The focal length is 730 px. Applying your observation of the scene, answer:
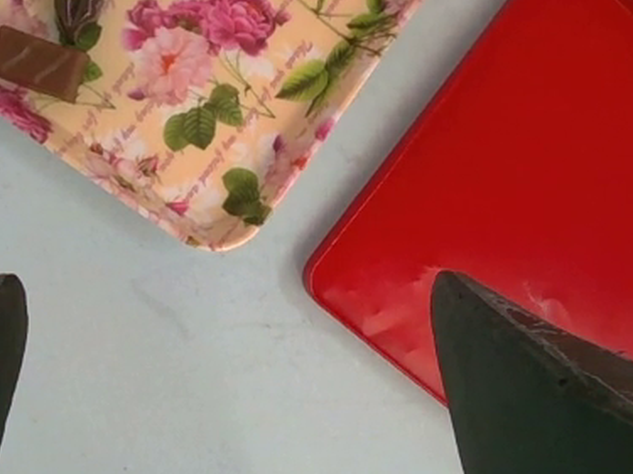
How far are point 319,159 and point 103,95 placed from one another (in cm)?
9.6

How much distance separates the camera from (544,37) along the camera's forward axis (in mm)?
340

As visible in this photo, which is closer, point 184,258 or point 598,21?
point 184,258

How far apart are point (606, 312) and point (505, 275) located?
0.180ft

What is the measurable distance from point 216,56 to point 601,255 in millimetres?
201

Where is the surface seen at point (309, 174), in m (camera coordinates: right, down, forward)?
(-0.004, -0.027, 0.318)

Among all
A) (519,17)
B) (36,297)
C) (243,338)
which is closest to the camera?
(36,297)

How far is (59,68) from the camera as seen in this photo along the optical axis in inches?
10.83

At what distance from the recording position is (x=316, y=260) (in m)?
0.313

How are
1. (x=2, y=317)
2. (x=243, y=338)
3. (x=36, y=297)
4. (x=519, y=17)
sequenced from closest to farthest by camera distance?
(x=2, y=317)
(x=36, y=297)
(x=243, y=338)
(x=519, y=17)

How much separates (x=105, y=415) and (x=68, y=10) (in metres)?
0.168

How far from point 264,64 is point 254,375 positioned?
13.4cm

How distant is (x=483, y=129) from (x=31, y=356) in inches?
8.69

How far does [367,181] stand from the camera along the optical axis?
32.5cm

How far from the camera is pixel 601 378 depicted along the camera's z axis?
0.309 feet

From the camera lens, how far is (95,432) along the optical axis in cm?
30.1

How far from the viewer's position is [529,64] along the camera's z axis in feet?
1.112

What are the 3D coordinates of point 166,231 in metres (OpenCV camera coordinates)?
(-0.061, -0.002, 0.288)

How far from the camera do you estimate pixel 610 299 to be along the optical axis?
35.8 centimetres

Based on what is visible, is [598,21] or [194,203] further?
[598,21]

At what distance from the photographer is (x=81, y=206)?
0.961ft

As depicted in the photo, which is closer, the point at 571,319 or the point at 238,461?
the point at 238,461

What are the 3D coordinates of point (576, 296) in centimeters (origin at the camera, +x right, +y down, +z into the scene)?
(11.9, 2.7, 35.3)
